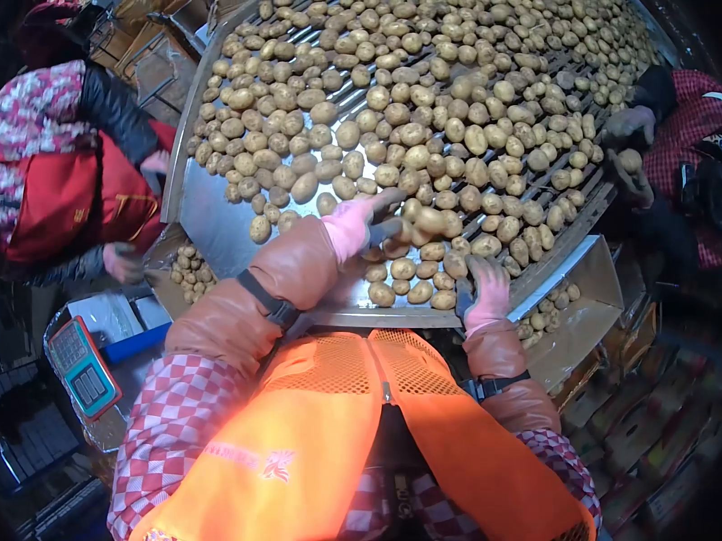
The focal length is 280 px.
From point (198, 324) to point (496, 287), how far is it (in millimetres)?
463

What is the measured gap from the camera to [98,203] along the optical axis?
1.381 feet

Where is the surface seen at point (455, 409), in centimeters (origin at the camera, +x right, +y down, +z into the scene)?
(9.3, 13.5, 23.4)

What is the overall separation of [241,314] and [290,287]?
7.0cm

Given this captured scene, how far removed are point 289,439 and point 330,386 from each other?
0.099 meters

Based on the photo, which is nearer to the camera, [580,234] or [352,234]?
[352,234]

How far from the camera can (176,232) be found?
0.679m

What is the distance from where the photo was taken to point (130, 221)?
1.817 ft

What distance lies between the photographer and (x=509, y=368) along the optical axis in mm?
389

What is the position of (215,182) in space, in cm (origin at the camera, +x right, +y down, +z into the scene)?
(-33.1, -20.1, 54.8)

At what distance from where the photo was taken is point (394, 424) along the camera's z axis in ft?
0.680

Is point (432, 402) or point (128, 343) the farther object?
point (128, 343)

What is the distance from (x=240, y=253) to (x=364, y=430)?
1.568 feet

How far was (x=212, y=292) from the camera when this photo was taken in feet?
1.008

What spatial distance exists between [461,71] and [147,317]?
3.908 feet

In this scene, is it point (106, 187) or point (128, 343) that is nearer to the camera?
point (106, 187)

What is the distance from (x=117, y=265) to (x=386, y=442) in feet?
2.410

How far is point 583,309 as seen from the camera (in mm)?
639

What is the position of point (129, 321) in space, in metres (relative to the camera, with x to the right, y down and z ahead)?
(-0.791, 0.186, 0.696)

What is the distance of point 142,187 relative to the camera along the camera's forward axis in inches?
20.87

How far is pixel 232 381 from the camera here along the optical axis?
256 millimetres

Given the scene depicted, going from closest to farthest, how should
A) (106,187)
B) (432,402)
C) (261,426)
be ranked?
(261,426) < (432,402) < (106,187)

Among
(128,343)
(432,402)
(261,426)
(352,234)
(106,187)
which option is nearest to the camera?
(261,426)
